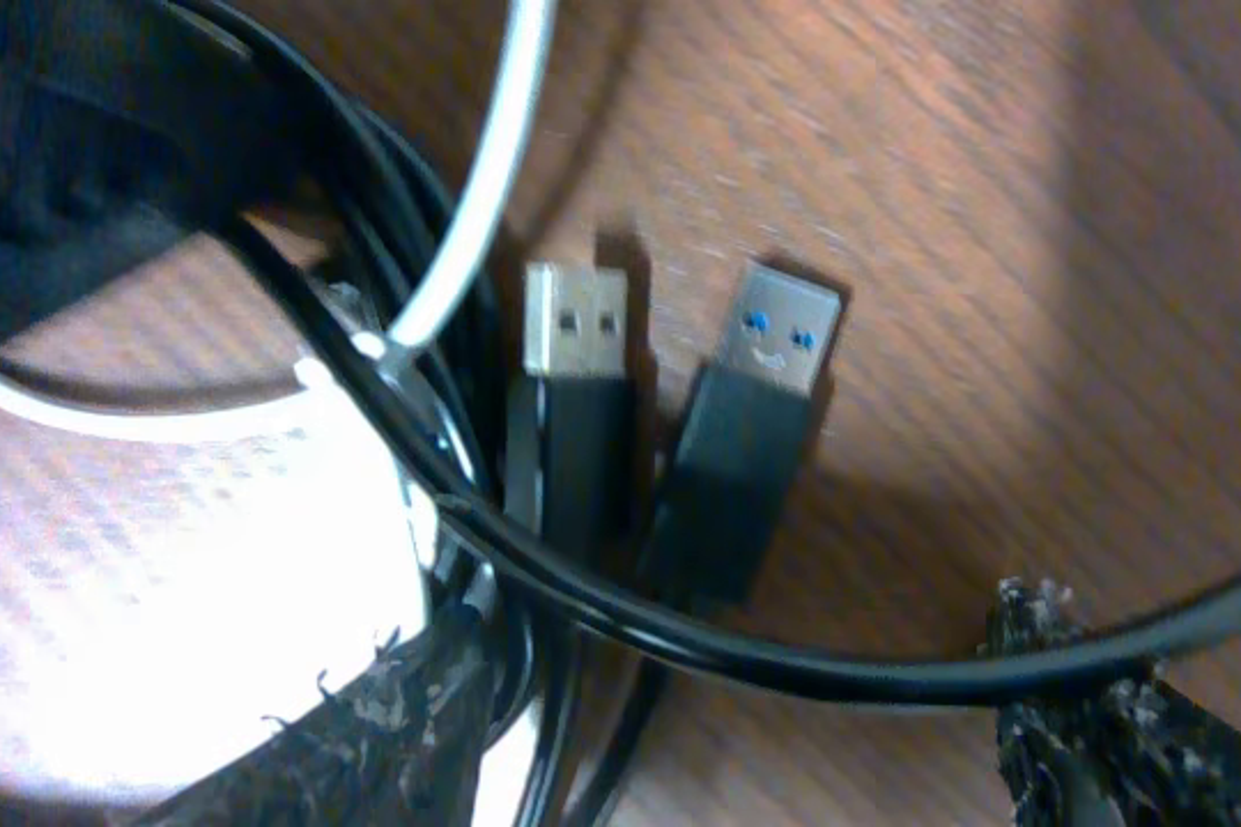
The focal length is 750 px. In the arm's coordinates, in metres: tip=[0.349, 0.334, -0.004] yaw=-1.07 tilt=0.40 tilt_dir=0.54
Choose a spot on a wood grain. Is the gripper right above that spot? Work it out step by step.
Wood grain: at (1120, 191)
Where the gripper would land: (721, 670)
Offset right in the image ≈ 0.050 m
Offset up in the image ≈ 0.062 m
Image right, in the arm's axes = (cos(yaw), sin(yaw)) = (cos(-1.07), sin(-1.07)) = (0.480, -0.877)
Image up, in the arm's axes = (-sin(yaw), cos(yaw)) = (0.877, 0.480)
Move = offset right * image right + offset up * image up = 0.050 * (0.480, -0.877) + 0.062 * (0.877, 0.480) = (0.078, -0.014) m
Target = tip + move = (0.349, 0.334) + (0.078, -0.014) = (0.427, 0.320) m
Length of the move = sqrt(0.078^2 + (-0.014)^2) = 0.079 m
Lined up (within 0.02 m)? 0.079 >= 0.02, so no
